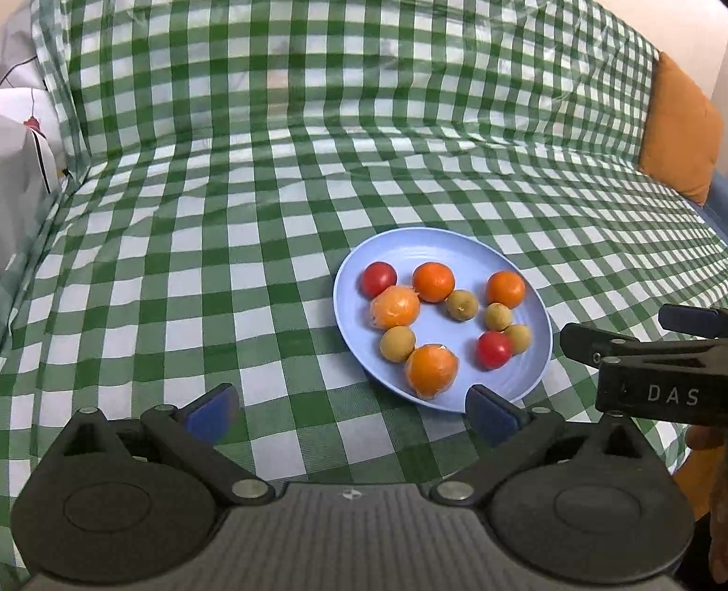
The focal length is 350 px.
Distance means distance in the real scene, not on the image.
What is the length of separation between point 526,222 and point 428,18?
15.80 inches

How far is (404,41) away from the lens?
0.481m

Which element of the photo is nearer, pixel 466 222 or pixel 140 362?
pixel 140 362

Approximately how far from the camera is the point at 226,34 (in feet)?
1.260

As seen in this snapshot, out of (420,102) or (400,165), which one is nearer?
(400,165)

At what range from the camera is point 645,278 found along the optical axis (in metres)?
0.414

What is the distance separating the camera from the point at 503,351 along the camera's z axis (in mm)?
269

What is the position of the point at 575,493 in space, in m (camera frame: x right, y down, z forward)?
(0.042, 0.039, 0.051)

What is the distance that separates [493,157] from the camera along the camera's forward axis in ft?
1.775

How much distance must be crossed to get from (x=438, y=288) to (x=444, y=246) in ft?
0.240

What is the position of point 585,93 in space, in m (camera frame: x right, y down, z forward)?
(0.537, -0.490, 0.611)

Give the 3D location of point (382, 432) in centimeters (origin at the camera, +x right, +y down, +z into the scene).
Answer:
(1.3, 9.7, 23.3)

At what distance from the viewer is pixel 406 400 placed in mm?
251

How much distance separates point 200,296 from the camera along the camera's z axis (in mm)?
294

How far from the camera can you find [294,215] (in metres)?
0.380

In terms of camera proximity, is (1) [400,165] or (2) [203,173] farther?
(1) [400,165]

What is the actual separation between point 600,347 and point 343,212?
312mm

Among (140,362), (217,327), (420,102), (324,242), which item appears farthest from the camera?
(420,102)

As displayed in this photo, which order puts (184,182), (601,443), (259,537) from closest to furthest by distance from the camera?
(259,537)
(601,443)
(184,182)

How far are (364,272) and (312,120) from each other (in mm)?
362

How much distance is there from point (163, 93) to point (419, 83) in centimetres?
43.3

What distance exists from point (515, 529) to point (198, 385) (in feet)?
0.805

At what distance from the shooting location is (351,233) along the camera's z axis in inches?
14.69
